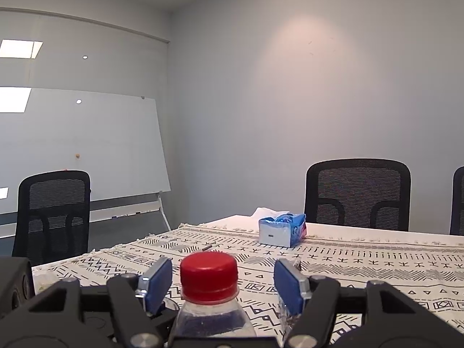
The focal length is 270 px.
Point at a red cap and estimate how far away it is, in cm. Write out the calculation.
Pixel: (208, 275)
Edges: (180, 278), (237, 277)
Size in the image = √((237 − 180)² + (278 − 277)²) = 57 px
Real size ≈ 2.7 cm
Distance from the camera = focal length × real size / size in the image = 270 × 2.7 / 57 = 12.8 cm
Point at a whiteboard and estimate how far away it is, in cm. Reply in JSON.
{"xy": [112, 132], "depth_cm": 191.3}
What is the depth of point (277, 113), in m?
1.797
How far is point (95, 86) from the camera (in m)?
1.864
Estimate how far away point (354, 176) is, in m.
0.967
